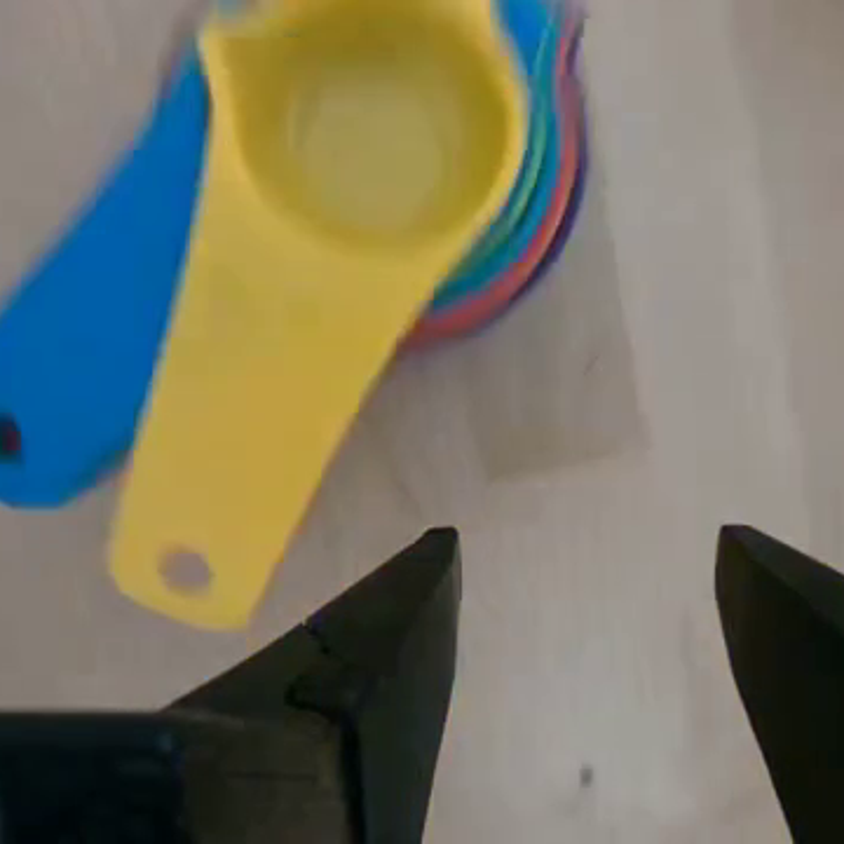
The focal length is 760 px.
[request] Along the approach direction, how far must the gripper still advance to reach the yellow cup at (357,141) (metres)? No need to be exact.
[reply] 0.05 metres
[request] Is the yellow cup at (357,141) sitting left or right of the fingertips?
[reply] Left
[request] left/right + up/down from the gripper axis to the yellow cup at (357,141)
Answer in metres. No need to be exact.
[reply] Left 0.04 metres / up 0.06 metres
